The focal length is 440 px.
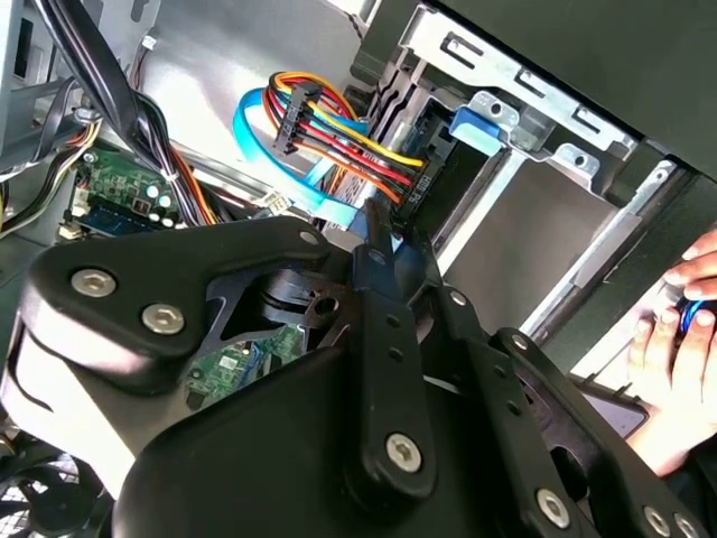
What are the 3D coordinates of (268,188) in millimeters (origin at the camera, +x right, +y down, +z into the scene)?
(-63, -55, 313)

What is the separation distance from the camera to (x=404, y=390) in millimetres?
77

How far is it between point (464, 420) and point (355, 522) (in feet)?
0.110

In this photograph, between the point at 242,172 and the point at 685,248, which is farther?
the point at 242,172

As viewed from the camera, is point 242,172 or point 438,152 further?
point 242,172

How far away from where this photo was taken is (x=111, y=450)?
0.206 ft

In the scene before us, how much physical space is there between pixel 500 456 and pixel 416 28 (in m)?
0.108

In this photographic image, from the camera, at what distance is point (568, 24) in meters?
0.116

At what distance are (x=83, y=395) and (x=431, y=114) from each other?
0.133 m

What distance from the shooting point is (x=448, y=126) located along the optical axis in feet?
0.491

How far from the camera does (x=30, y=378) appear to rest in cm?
7.1

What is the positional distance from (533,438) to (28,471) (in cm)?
37.7

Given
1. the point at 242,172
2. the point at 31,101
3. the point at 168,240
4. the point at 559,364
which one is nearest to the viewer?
the point at 168,240

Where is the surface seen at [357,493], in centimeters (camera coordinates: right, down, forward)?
(0.0, 3.2, 6.2)

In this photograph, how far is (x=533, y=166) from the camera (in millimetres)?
253

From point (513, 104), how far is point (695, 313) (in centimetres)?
30.7

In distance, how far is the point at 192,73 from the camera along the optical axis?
27.7 cm

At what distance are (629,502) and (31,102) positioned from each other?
27.0 cm

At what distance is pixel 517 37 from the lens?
0.386ft

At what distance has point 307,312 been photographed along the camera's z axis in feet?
0.371

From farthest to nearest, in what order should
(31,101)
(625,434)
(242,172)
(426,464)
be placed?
(625,434) > (242,172) > (31,101) > (426,464)

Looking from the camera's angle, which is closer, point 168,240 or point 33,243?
point 168,240

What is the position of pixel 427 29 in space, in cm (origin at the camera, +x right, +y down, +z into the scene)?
(1.9, -6.5, 12.0)
